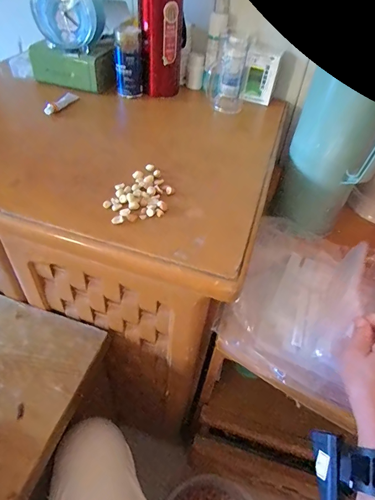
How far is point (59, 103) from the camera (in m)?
0.605
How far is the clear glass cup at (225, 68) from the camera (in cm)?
64.6
